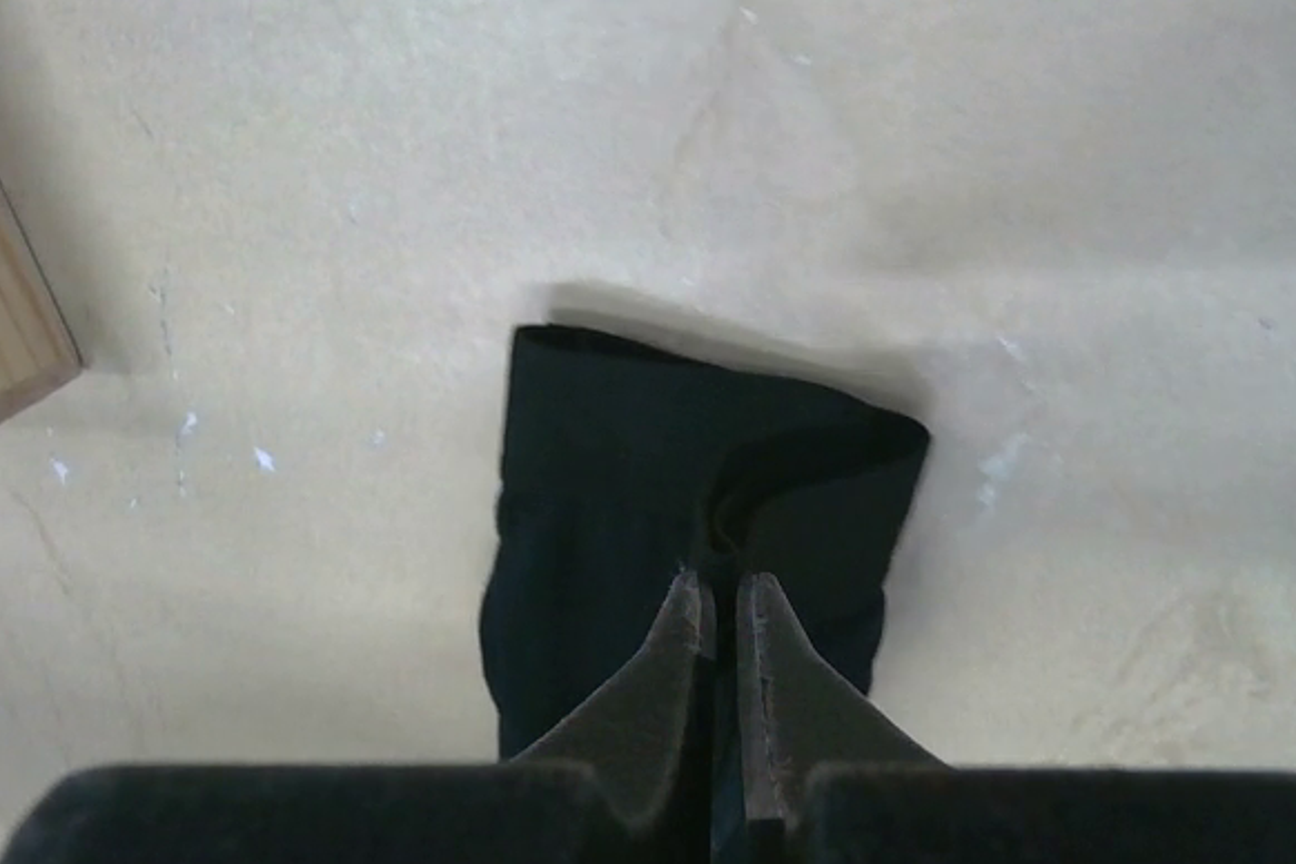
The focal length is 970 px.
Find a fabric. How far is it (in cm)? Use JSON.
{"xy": [684, 462], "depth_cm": 21.7}
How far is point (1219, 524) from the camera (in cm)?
20.5
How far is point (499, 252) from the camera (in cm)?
20.7
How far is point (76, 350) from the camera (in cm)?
24.7
